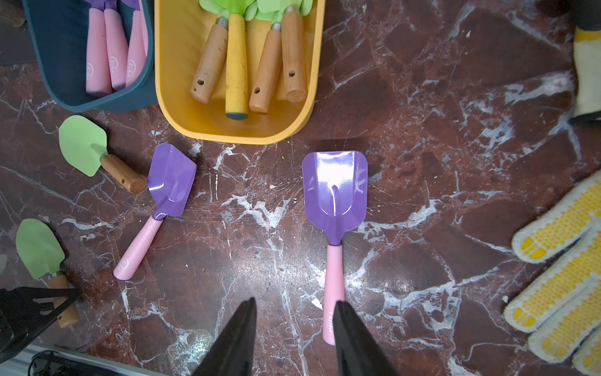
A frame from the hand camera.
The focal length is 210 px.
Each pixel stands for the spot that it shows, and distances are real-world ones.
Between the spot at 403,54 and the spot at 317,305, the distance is 28.7cm.
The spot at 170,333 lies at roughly 33.4cm from the camera.
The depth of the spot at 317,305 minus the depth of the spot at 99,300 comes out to -9.3cm.
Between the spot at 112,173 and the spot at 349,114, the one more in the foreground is the spot at 349,114.
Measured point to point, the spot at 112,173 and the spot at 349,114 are 32.0cm apart.
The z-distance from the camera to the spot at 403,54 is 21.8cm.
